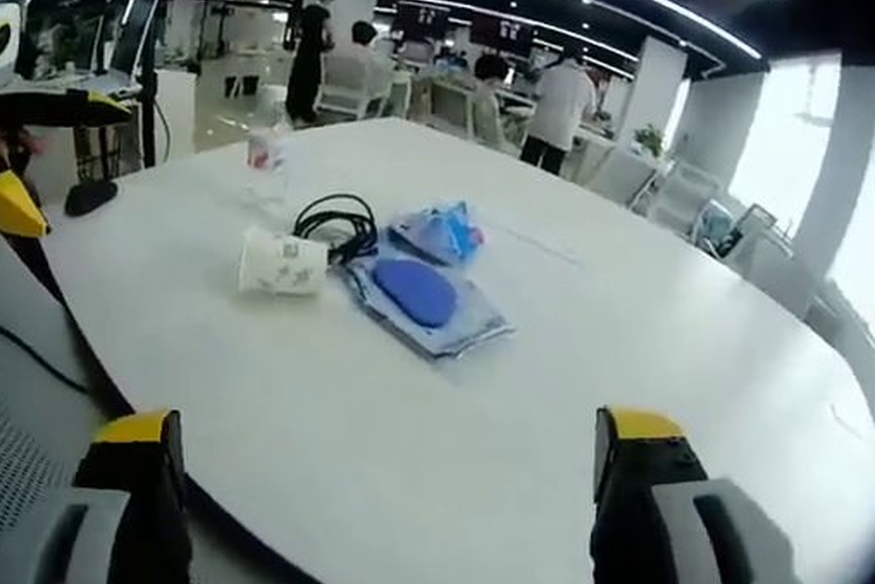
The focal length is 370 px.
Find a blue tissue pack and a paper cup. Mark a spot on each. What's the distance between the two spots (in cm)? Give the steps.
Blue tissue pack: at (426, 304), depth ~ 38.0 cm
Paper cup: at (281, 264), depth ~ 33.5 cm
Gap across the image ~ 14.7 cm
Depth gap = 38.0 - 33.5 = 4.5 cm
Straight-line distance = sqrt(gap across the image**2 + depth gap**2) = sqrt(14.7**2 + 4.5**2) = 15.4 cm
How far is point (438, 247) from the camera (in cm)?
44.5
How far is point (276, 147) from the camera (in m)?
0.458
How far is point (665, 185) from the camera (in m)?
1.819
